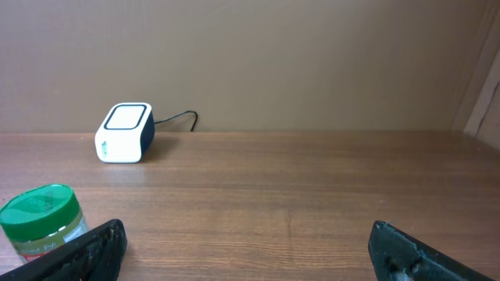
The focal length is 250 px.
For this image, determine the depth of the green-lidded jar at pixel (x=42, y=218). Roughly is fine.
=> 25 centimetres
So is the green-lidded jar at pixel (x=42, y=218) left of the fingers, or right of them?
=> left
